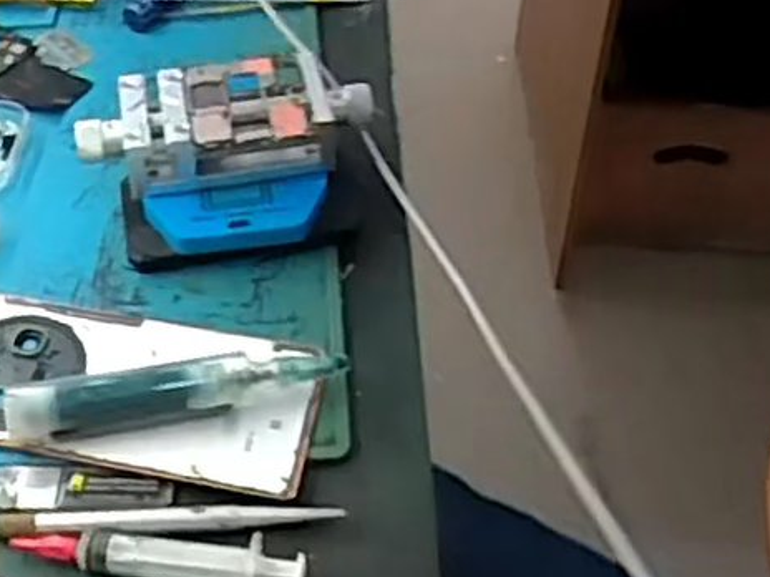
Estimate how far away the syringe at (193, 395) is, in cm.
44.2
